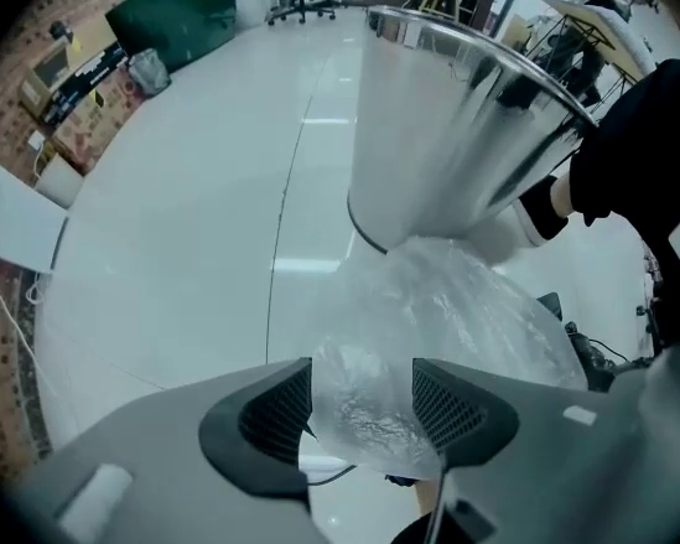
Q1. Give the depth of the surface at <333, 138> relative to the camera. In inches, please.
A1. Estimated at 16.1 inches.

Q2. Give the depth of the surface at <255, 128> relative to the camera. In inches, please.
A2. Estimated at 16.8 inches.

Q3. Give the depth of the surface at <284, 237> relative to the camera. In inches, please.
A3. Estimated at 13.4 inches.

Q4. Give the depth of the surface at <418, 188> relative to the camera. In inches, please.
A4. Estimated at 7.3 inches.

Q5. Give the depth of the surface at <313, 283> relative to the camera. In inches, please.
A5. Estimated at 12.5 inches.

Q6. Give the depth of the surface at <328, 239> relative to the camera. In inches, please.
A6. Estimated at 13.3 inches.

